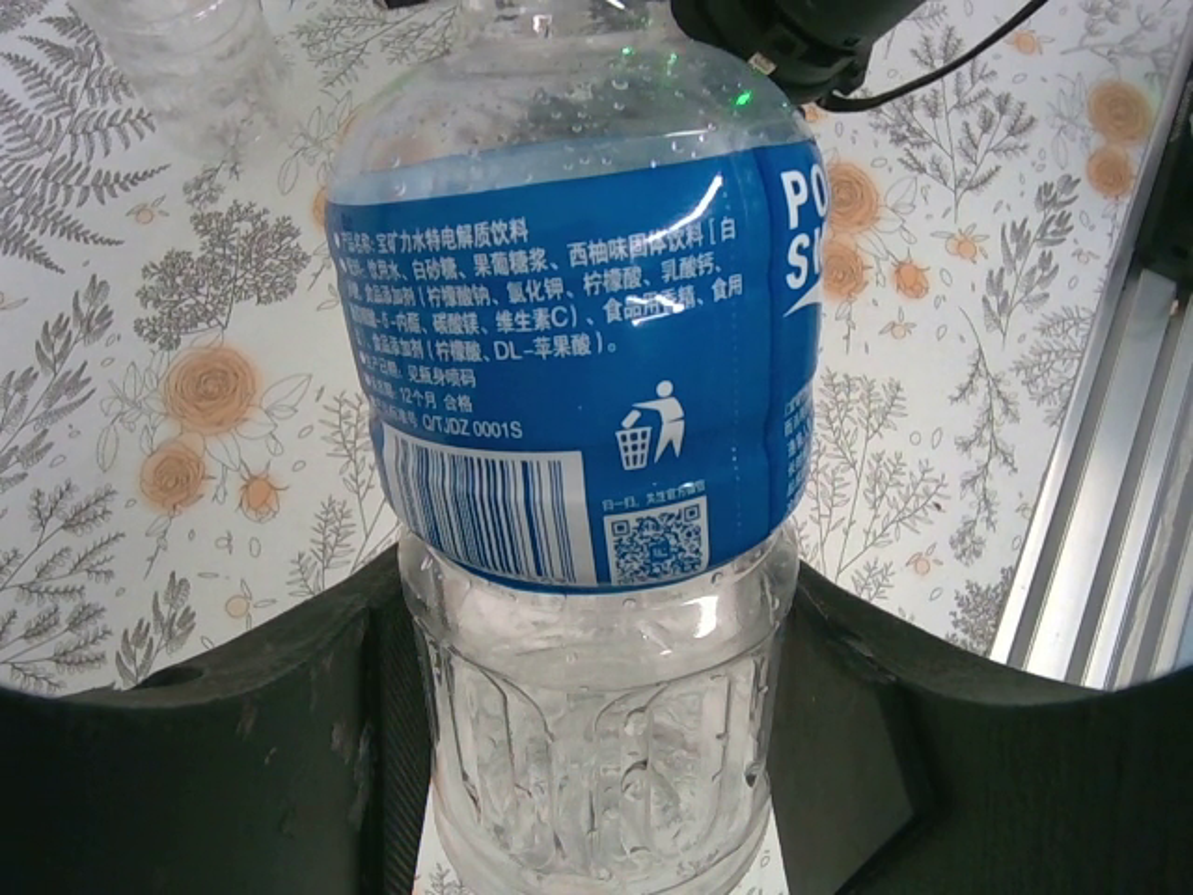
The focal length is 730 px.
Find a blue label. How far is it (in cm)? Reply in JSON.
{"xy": [586, 353], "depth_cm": 7.1}
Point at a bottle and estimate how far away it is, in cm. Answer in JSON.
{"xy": [578, 209], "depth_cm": 6.7}
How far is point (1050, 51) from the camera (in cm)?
41.4
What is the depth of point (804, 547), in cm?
34.3
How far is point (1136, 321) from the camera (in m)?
0.388
